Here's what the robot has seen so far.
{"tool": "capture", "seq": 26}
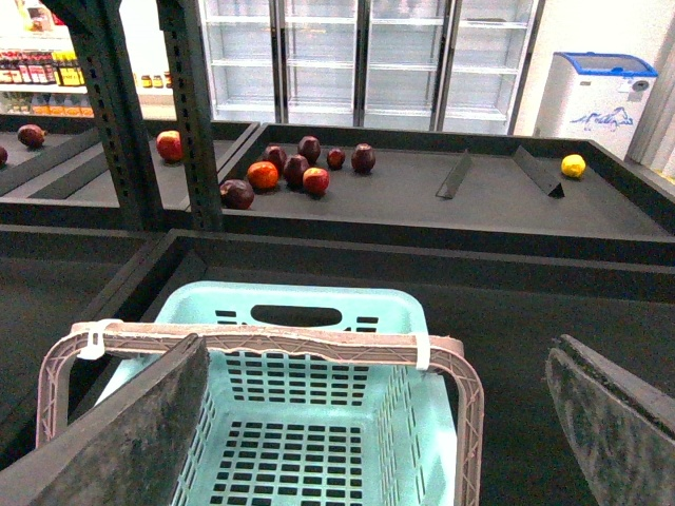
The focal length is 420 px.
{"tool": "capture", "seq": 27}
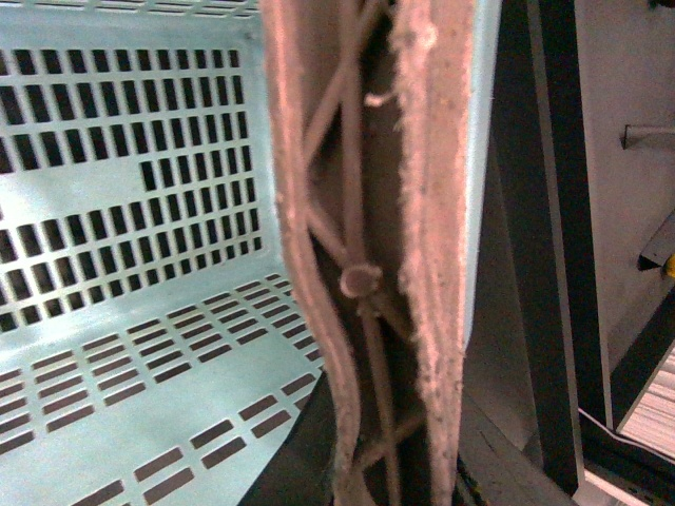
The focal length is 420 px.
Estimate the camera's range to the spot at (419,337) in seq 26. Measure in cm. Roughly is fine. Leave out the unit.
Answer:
28
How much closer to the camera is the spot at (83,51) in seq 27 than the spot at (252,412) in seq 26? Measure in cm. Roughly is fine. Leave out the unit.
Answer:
30
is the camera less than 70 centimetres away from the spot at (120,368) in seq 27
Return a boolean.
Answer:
True
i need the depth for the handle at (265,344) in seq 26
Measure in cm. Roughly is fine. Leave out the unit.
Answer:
29
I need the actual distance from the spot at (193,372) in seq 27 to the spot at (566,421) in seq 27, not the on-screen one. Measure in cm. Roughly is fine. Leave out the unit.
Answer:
71
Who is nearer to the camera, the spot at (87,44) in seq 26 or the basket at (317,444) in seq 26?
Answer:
basket at (317,444) in seq 26
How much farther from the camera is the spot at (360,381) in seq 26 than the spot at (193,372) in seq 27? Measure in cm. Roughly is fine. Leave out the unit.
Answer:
26
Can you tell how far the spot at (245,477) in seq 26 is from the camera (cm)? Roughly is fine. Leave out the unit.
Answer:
49
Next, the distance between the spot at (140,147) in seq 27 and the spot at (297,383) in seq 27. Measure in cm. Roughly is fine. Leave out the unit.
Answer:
20
